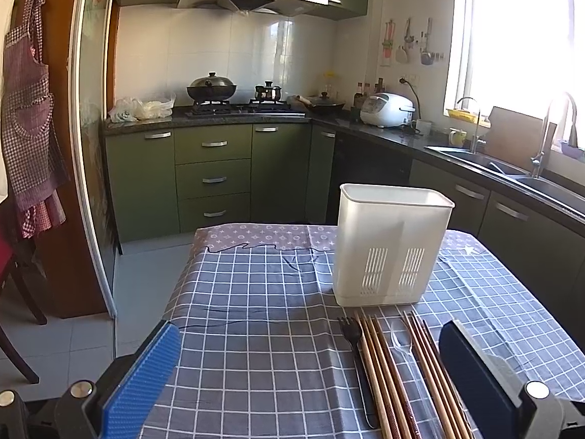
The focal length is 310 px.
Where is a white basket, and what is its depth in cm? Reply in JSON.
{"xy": [388, 228], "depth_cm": 37.0}
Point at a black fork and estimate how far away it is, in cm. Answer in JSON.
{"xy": [349, 327], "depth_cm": 38.4}
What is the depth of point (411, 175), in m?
1.274
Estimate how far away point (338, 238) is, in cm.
41.2
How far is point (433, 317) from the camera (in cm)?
41.3
